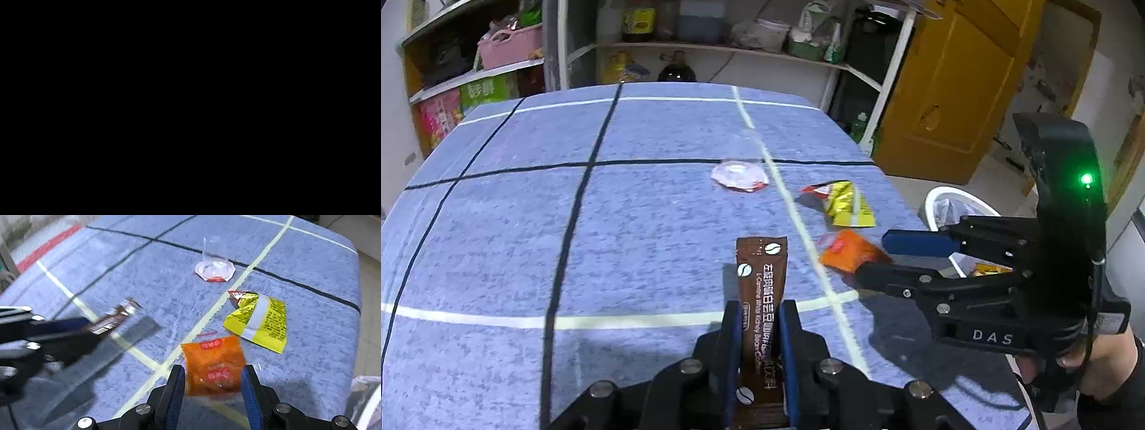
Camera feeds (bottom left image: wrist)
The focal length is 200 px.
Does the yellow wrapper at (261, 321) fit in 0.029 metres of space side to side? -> no
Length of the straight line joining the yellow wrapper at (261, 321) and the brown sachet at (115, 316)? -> About 0.111 metres, straight-line.
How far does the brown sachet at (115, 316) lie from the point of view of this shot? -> Maybe 0.136 metres.
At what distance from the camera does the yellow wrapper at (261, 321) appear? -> 0.150 metres from the camera.
